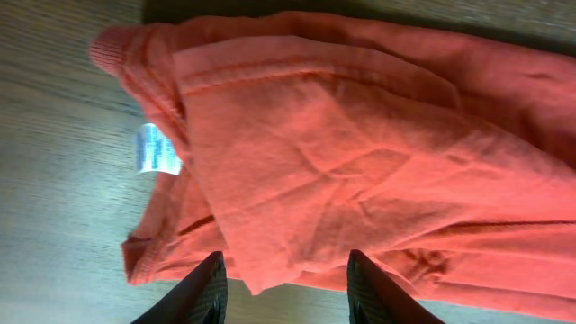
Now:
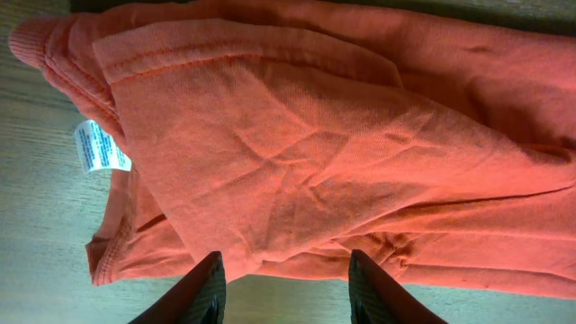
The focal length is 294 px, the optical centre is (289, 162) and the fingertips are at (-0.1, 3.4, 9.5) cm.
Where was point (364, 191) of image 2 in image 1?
[410, 208]
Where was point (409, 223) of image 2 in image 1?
[448, 241]
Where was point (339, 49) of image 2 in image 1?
[403, 69]
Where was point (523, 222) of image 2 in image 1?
[565, 248]
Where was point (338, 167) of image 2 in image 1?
[391, 184]
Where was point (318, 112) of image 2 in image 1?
[384, 130]
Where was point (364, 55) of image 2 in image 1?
[425, 76]
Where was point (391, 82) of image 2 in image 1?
[450, 104]
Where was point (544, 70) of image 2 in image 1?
out of view
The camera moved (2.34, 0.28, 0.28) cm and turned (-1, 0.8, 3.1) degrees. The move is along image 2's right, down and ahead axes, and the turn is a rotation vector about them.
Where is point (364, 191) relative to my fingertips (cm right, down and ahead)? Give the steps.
In image 1: (410, 208)
Lens distortion: small
Corrected for the turn = (410, 208) rotated by (1, -0.8, -3.1) degrees = (407, 196)
Parallax in x = 407 - 364 = 43 px
Pixels from centre = 407 - 289 = 118 px
Depth = (focal length * move right - pixels from centre * move ahead) / parallax = (294 * 2.34 - 118 * 0.28) / 43 = (687.96 - 33.04) / 43 = 654.92 / 43 = 15.2 cm
Right of the camera = (x - centre x) * depth / focal length = (364 - 289) * 15.2 / 294 = 3.9 cm
Down from the camera = (y - centre y) * depth / focal length = (191 - 162) * 15.2 / 294 = 1.5 cm
Offset = (right, down, depth) - fingertips = (3.9, 1.5, 15.2) - (-0.1, 3.4, 9.5) = (4.0, -1.9, 5.7) cm
Between the fingers? no
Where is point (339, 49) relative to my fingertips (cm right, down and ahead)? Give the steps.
In image 1: (403, 69)
Lens distortion: small
Corrected for the turn = (403, 69) rotated by (1, -0.8, -3.1) degrees = (394, 58)
Parallax in x = 394 - 339 = 55 px
Pixels from centre = 394 - 289 = 105 px
Depth = (focal length * move right - pixels from centre * move ahead) / parallax = (294 * 2.34 - 105 * 0.28) / 55 = (687.96 - 29.4) / 55 = 658.56 / 55 = 12.0 cm
Right of the camera = (x - centre x) * depth / focal length = (339 - 289) * 12.0 / 294 = 2.0 cm
Down from the camera = (y - centre y) * depth / focal length = (49 - 162) * 12.0 / 294 = -4.6 cm
Offset = (right, down, depth) - fingertips = (2.0, -4.6, 12.0) - (-0.1, 3.4, 9.5) = (2.1, -8.0, 2.5) cm
Between the fingers? no
